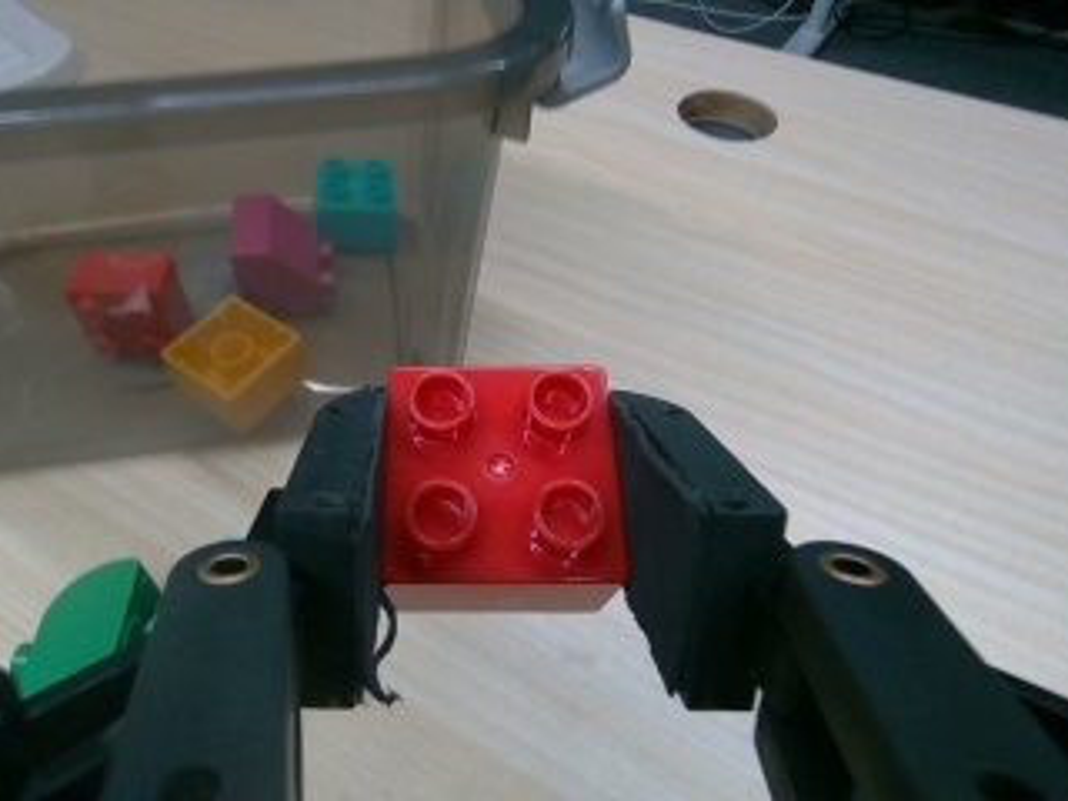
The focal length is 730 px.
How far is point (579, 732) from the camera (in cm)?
18.3
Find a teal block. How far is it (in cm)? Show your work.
Location: (355, 188)
Edge pixels: (315, 205), (395, 205)
Size in pixels = 395 - 315 = 80 px
True size ~ 1.8 cm
Distance = focal length * true size / size in pixels = 730 * 1.8 / 80 = 16.4 cm
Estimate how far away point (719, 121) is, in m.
0.394
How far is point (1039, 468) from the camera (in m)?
0.234
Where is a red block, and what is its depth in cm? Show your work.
Location: (125, 292)
Edge pixels: (68, 303), (185, 303)
Size in pixels = 185 - 68 = 117 px
True size ~ 2.7 cm
Distance = focal length * true size / size in pixels = 730 * 2.7 / 117 = 16.8 cm
